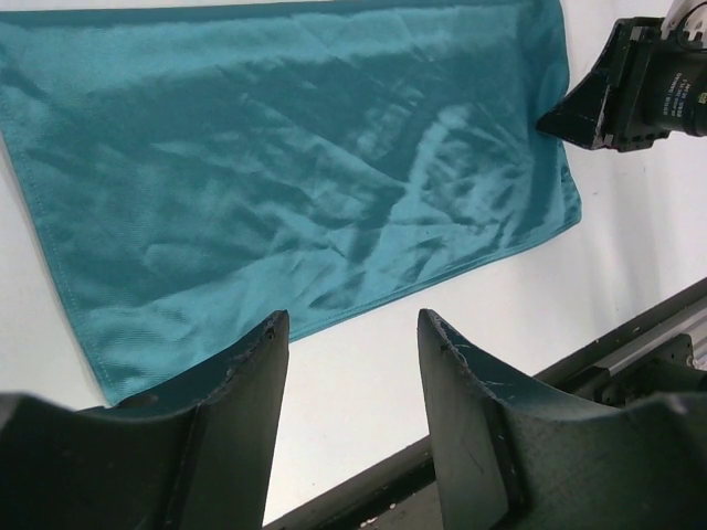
<question>What's the distance to pixel x=528, y=385 from the camera position (centimetres)?</question>
<answer>Roughly 8.2 centimeters.</answer>
<question>Camera-to-pixel x=598, y=373 range (centimetres)?</question>
<answer>48.4 centimeters or so.</answer>
<question>Is it the case that pixel x=95, y=400 lies farther from the camera than pixel x=429, y=470?</question>
<answer>no</answer>
<question>What's farther from the viewpoint: pixel x=424, y=358 or pixel x=93, y=320?</question>
<answer>It's pixel x=93, y=320.</answer>
<question>How much is the distance from pixel x=95, y=400 to pixel x=528, y=385 (centimetres)?</question>
<answer>Around 26.8 centimeters.</answer>
<question>What's the length of the vector from pixel x=598, y=373 to pixel x=429, y=470 (centimetres)?</question>
<answer>Looks like 24.3 centimeters.</answer>
<question>What depth would a depth sensor at the camera report for pixel x=535, y=293 (centimetres)?</question>
<answer>The depth is 44.1 centimeters.</answer>
